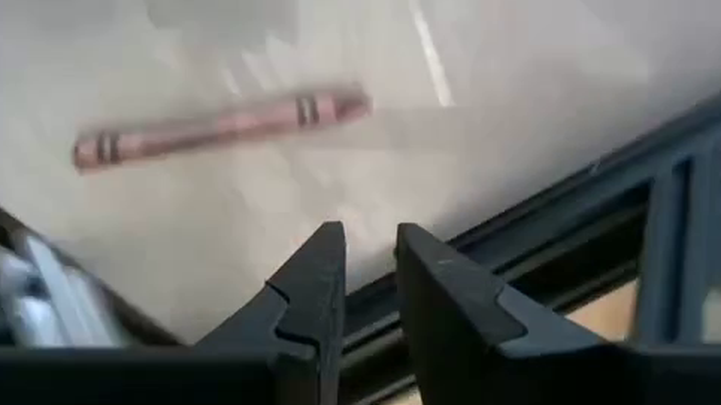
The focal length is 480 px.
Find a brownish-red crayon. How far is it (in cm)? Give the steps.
Pixel: (326, 108)
Endpoints: (74, 154), (367, 100)
Apparent size = √((367 - 74)² + (154 - 100)²) = 298 px
Real size ≈ 9.2 cm
Distance = focal length × real size / apparent size = 480 × 9.2 / 298 = 14.8 cm
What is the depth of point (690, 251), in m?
0.17
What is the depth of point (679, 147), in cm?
19.3
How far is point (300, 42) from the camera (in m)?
0.14
